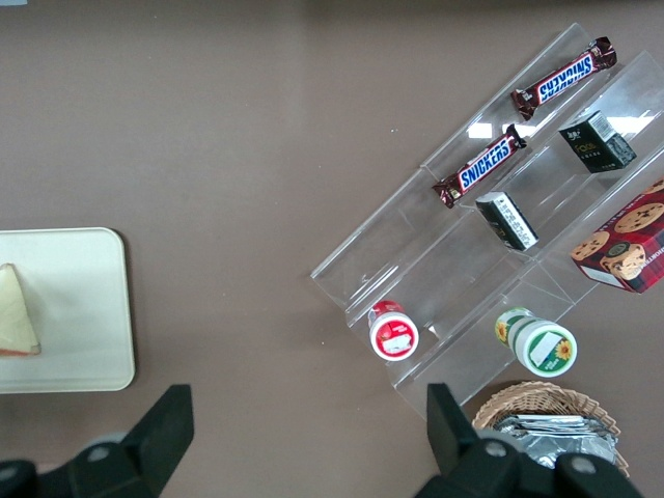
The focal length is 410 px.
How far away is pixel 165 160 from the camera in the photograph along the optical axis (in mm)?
601

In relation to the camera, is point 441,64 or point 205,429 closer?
point 441,64

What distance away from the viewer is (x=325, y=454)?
0.648m

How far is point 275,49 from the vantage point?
22.92 inches

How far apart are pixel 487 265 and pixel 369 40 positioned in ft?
1.190

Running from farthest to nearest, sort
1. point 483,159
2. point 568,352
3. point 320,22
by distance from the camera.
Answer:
point 320,22
point 483,159
point 568,352

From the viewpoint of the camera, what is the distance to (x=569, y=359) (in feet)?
1.239

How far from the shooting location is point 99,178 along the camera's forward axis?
605 mm

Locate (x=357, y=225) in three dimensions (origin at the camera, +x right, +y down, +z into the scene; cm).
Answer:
(2.8, -3.0, 60.8)

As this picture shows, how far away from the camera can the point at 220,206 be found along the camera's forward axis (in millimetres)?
605

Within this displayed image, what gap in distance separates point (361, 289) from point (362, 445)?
0.812 ft

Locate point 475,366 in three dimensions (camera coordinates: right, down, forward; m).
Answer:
(0.175, 0.154, 0.527)

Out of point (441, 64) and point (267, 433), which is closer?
point (441, 64)

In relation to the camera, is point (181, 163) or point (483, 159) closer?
point (483, 159)

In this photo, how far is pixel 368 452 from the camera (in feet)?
2.118

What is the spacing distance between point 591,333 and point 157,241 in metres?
0.660

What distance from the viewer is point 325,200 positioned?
0.605 metres

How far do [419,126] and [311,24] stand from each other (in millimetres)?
206

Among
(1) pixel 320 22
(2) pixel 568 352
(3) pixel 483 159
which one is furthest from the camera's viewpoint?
(1) pixel 320 22

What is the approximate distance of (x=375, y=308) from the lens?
0.492 meters

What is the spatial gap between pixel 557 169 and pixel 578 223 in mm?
163

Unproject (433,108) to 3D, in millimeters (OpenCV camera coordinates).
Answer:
(136, -197, 590)

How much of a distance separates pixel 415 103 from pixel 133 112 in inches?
15.95
